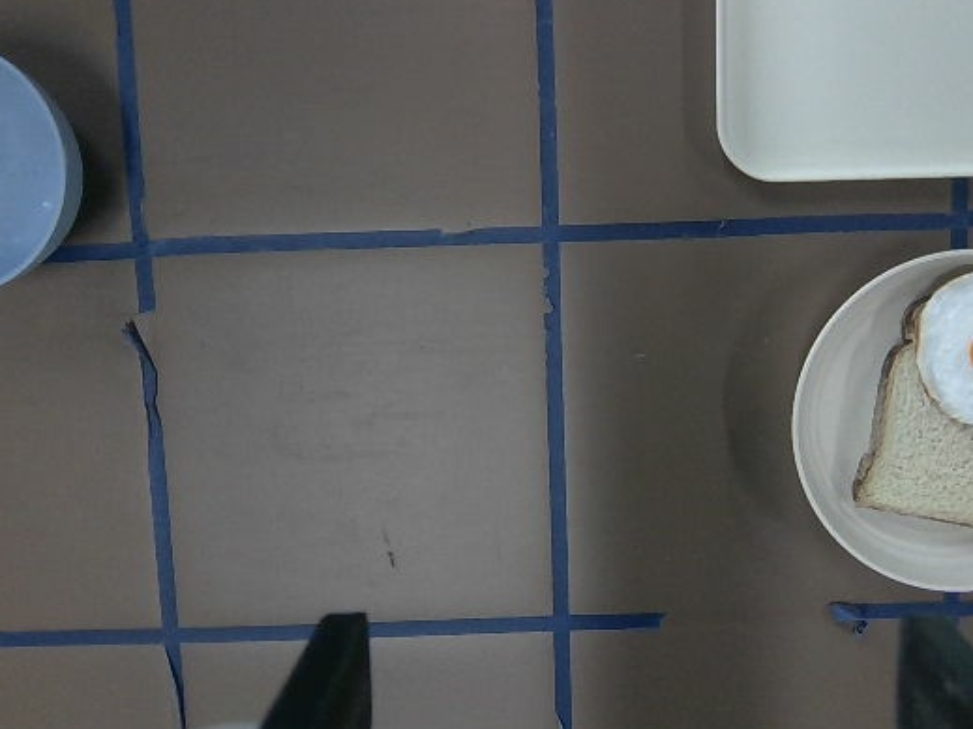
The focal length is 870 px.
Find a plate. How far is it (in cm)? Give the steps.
Position in the image: (912, 550)
Opposite edges: (963, 250), (963, 591)
Size in the image = 591 - 250 = 341 px
Real size ≈ 20.2 cm
Depth = focal length * real size / size in the image = 870 * 20.2 / 341 = 51.5 cm
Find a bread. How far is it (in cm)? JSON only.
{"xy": [940, 469], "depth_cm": 51.0}
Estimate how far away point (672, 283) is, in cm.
51.8
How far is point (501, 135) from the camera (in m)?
0.510
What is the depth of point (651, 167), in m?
0.512
